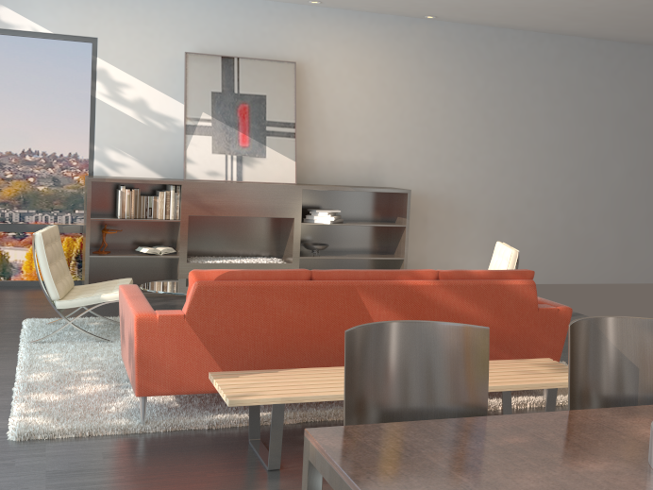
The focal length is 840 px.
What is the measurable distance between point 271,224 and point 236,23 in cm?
224

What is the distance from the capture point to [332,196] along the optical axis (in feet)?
30.9

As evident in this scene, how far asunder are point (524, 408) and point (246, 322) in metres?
1.86

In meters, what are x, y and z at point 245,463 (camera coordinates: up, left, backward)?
(-1.03, 0.38, -4.03)

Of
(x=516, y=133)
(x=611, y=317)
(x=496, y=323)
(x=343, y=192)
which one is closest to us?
(x=611, y=317)

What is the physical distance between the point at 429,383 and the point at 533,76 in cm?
832

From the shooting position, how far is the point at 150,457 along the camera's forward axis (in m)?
4.06

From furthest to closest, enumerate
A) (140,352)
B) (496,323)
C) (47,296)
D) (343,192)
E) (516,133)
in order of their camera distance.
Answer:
(516,133) > (343,192) > (47,296) > (496,323) > (140,352)

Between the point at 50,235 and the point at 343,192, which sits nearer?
the point at 50,235

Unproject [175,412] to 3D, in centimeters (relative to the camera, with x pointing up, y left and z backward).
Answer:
(-91, 82, -465)

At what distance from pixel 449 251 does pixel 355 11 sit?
305cm

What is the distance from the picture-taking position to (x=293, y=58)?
9.26 meters

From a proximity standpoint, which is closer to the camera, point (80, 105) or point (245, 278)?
point (245, 278)

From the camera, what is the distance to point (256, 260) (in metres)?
8.70

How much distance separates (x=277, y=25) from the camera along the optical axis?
917 cm

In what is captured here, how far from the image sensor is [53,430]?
4286mm

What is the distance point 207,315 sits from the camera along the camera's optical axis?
4.35 meters

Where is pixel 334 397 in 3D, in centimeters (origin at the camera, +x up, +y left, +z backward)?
(-71, -4, -397)

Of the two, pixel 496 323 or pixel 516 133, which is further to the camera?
pixel 516 133

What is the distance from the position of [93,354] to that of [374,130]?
487cm

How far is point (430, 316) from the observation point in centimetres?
476

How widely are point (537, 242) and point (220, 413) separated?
6782 mm

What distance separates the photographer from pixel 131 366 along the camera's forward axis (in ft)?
14.8
